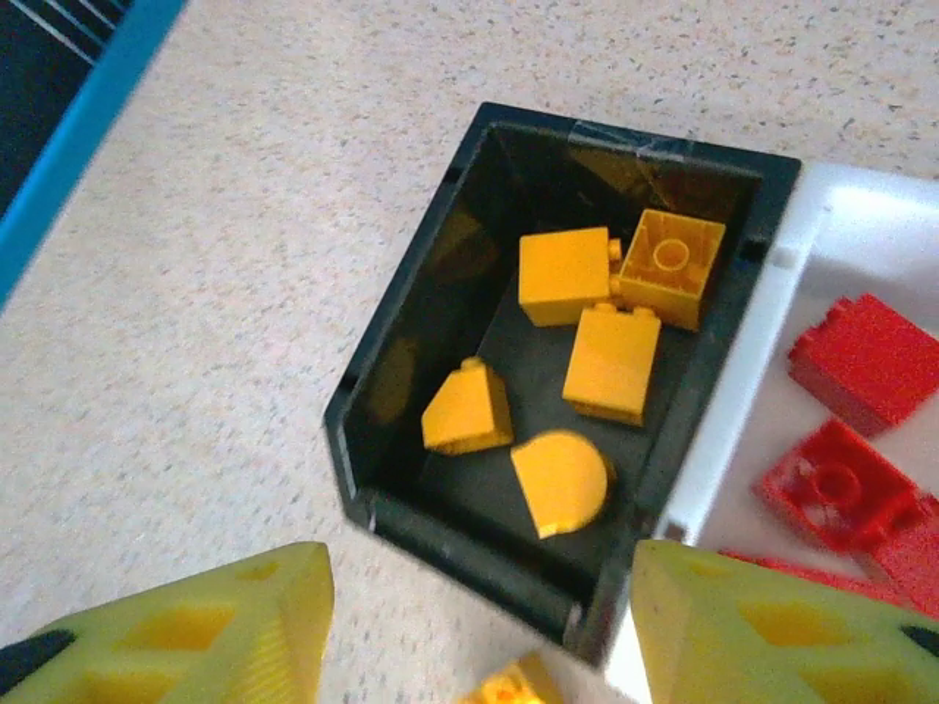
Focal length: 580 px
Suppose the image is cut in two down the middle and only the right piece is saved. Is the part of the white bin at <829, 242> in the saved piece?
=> Yes
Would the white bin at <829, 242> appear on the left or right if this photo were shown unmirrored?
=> Right
